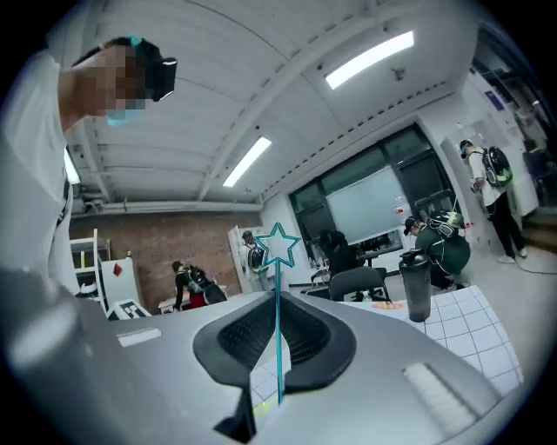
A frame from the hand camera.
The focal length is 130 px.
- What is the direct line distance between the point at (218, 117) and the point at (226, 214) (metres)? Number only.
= 2.55
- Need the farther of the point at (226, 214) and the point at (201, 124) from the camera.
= point at (226, 214)
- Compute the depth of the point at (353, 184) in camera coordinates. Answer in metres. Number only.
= 2.73
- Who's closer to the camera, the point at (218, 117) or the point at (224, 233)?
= point at (218, 117)
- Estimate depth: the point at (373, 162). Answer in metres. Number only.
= 2.38
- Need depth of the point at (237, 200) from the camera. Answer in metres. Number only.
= 3.95
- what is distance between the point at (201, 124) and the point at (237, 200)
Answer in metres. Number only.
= 2.63
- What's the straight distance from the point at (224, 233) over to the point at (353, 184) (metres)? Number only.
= 3.47
